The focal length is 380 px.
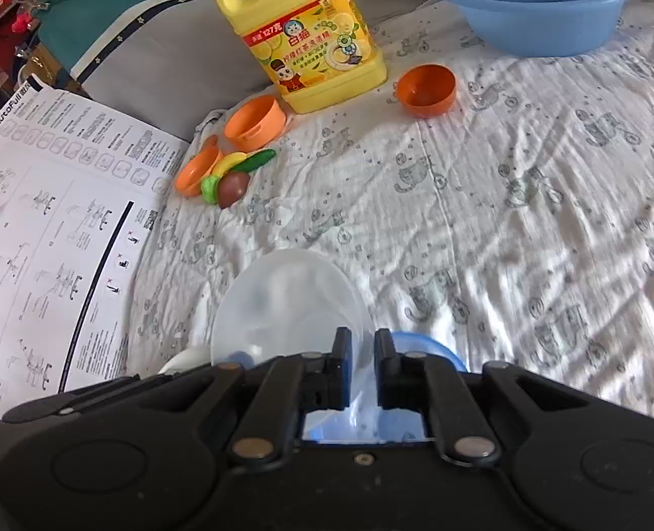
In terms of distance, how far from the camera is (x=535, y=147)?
289 millimetres

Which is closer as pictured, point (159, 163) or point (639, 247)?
point (639, 247)

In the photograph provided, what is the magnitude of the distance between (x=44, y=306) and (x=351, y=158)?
0.52m

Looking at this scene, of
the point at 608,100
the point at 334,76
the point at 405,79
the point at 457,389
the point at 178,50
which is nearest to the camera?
the point at 457,389

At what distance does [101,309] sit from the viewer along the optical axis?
0.51m

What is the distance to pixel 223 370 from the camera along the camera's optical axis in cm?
9.3

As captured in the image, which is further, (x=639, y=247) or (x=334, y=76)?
(x=334, y=76)

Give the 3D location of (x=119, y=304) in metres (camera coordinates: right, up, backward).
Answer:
(-0.328, -0.064, -0.530)

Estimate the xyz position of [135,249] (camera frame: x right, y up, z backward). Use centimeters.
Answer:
(-32.6, 2.4, -58.2)

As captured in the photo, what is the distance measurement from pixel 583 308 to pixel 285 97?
0.45m

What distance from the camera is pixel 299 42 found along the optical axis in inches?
15.87

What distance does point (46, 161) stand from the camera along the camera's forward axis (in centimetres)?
56.6

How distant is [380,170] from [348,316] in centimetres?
24.8

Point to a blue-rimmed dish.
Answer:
(424, 343)

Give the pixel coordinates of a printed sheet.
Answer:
(29, 236)

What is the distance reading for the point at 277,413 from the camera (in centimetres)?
7.0

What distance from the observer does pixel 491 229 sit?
0.28 m

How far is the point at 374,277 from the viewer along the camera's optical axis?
0.31 m

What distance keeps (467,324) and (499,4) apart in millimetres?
300
